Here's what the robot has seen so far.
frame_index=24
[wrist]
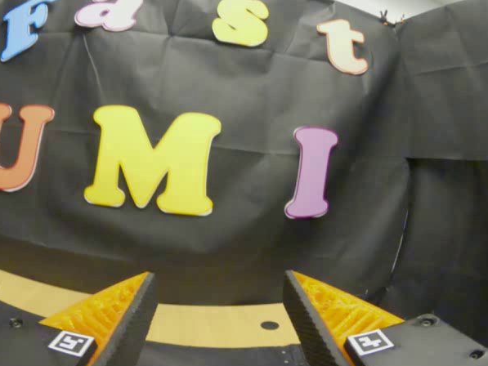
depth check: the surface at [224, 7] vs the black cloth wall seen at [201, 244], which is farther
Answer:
The surface at [224, 7].
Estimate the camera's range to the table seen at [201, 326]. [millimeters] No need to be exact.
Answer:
~626 millimetres.
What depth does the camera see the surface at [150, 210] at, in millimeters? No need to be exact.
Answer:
~703 millimetres.
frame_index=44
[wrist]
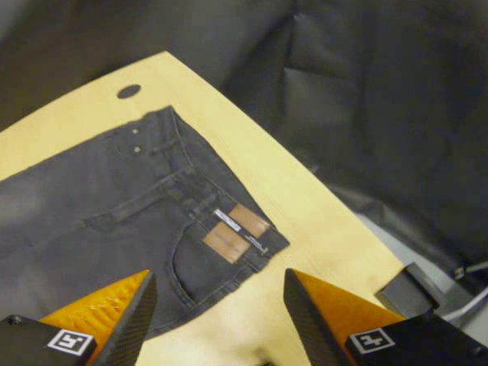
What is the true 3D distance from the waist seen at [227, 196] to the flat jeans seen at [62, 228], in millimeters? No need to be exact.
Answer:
~216 millimetres.
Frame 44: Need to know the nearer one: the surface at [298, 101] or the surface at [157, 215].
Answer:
The surface at [157, 215].
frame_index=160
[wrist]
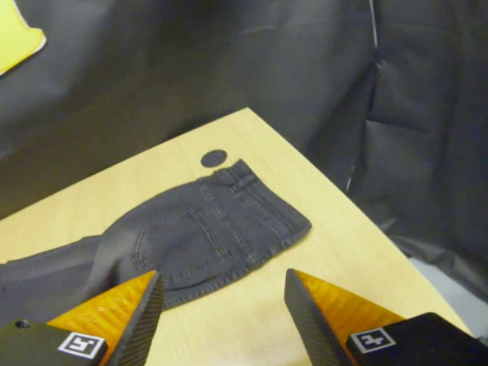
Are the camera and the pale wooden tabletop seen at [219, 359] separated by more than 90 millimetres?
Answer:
Yep.
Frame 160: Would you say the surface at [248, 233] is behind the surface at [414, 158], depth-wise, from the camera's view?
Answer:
Nope.
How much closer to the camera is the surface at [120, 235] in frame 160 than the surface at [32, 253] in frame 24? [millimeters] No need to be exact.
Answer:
201 millimetres.
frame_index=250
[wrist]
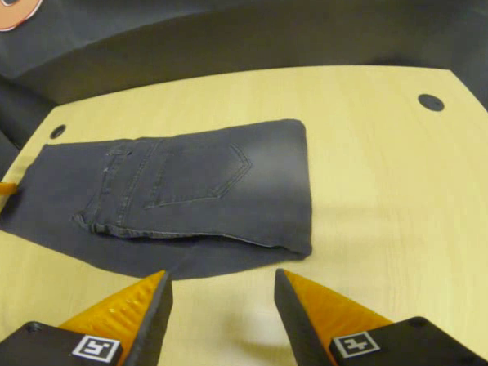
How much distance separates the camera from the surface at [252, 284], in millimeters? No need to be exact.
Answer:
~271 millimetres.
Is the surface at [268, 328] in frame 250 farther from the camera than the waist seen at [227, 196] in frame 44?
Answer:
Nope.
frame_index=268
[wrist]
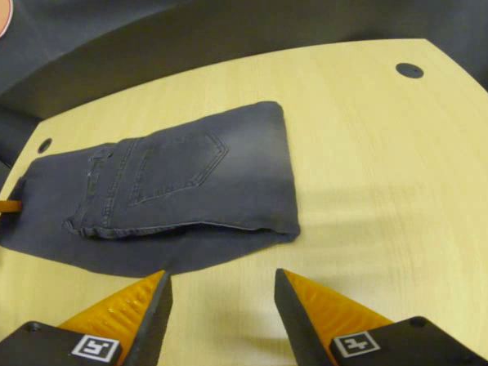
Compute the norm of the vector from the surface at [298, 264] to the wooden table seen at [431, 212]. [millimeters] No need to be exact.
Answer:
~169 millimetres.
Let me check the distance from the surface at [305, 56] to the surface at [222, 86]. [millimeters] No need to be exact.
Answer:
~186 millimetres.
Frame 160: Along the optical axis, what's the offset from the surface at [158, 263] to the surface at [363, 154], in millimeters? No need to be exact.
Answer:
~476 millimetres.
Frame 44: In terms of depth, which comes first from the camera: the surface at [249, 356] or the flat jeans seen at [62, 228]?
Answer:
The surface at [249, 356].
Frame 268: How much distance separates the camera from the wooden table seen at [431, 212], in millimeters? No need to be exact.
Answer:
~247 millimetres.
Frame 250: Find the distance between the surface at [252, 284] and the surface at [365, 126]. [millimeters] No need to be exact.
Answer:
~309 millimetres.
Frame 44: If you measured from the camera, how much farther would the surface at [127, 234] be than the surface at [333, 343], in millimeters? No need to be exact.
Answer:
~197 millimetres.
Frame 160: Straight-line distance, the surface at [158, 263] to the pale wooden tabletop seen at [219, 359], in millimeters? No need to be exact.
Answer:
~173 millimetres.
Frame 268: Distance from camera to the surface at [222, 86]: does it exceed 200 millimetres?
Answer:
Yep.
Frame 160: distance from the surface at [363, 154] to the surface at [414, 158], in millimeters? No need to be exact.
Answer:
~179 millimetres.
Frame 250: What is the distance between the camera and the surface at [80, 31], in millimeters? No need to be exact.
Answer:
~400 millimetres.
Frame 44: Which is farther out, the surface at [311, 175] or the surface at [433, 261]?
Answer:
The surface at [433, 261].
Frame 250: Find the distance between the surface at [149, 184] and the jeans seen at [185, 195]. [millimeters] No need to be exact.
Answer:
~58 millimetres.
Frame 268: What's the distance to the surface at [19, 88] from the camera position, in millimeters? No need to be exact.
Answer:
~472 millimetres.
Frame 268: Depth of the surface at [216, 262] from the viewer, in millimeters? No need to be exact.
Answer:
~277 millimetres.
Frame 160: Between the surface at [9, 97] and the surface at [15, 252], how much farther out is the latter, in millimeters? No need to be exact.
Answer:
~73 millimetres.
